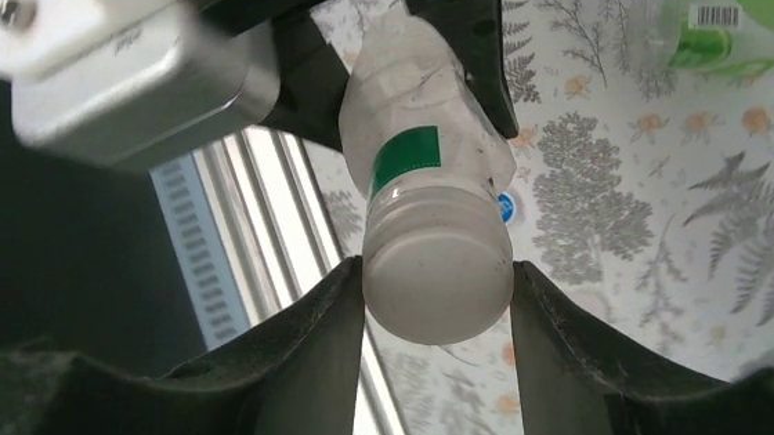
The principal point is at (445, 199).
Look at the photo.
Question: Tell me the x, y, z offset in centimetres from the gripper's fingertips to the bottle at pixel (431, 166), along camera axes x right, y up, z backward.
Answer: (-0.2, 2.8, -0.2)

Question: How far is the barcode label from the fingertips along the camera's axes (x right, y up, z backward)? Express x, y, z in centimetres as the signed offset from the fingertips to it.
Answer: (17.5, 14.1, -20.9)

